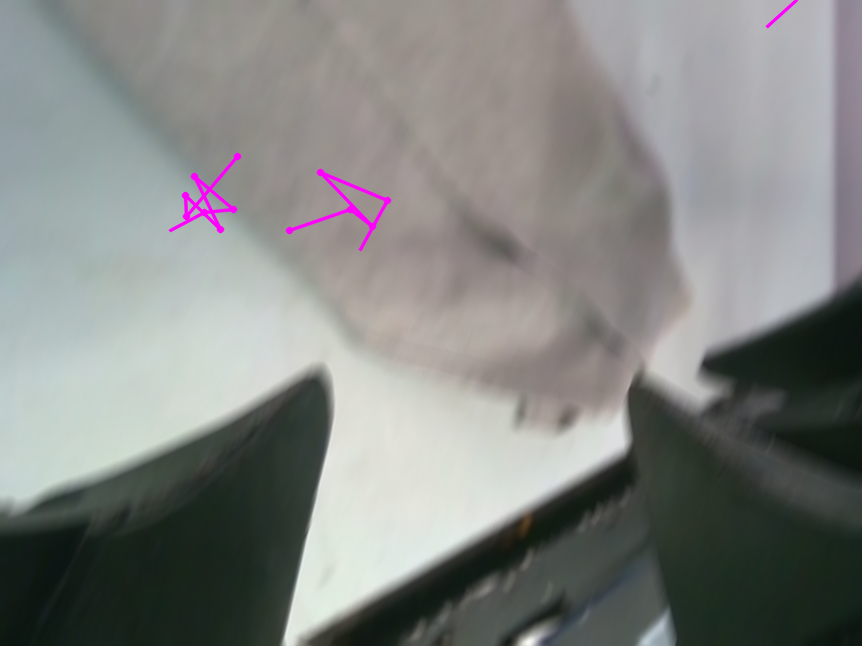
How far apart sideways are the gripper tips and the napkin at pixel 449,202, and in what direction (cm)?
left by 1.5
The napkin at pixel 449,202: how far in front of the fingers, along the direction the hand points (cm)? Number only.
15.1
